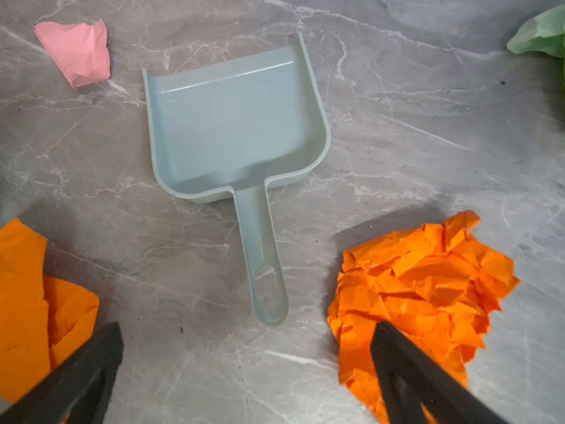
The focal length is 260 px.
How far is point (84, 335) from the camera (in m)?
0.156
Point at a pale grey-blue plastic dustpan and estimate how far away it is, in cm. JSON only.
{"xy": [237, 118], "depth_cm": 20.5}
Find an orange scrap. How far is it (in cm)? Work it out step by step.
Position in the image: (424, 279)
Edges: (339, 352), (513, 263)
Apparent span = sqrt((513 - 339)**2 + (352 - 263)**2) = 195 px
Physical span ~ 10.8 cm
Distance from the camera = focal length * physical span / apparent span = 260 * 10.8 / 195 = 14.4 cm
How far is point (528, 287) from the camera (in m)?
0.166
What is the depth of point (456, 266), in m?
0.153
